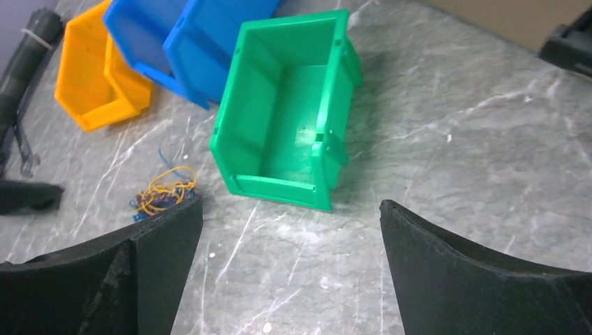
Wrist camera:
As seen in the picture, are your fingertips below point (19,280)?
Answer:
no
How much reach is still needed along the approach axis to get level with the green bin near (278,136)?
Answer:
17.9 centimeters
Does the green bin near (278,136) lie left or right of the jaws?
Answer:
left
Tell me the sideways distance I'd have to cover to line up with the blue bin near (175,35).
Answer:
left 12.6 centimeters
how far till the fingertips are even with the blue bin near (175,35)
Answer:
22.3 centimeters
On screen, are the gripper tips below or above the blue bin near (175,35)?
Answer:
below
